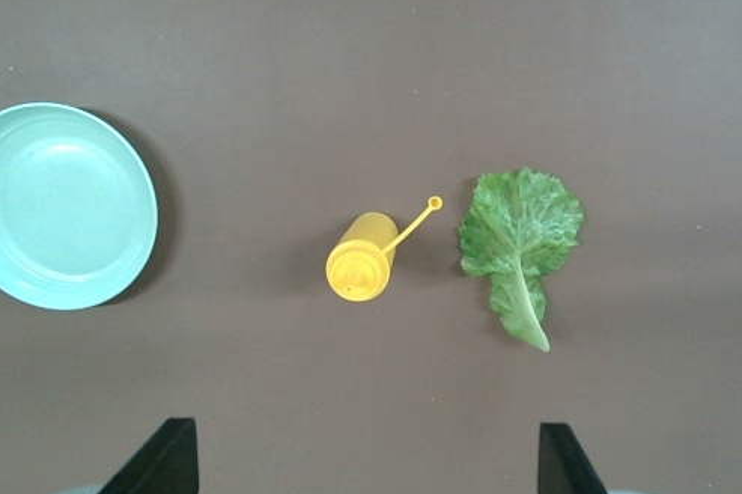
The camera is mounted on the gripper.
A sideways reach starts at the yellow squeeze bottle at (363, 258) and ends at the green lettuce leaf. Which image direction is that, right or left?
Right

If the green lettuce leaf were moved slightly rightward in the frame, would it get farther from the yellow squeeze bottle at (363, 258) in the image?
Yes

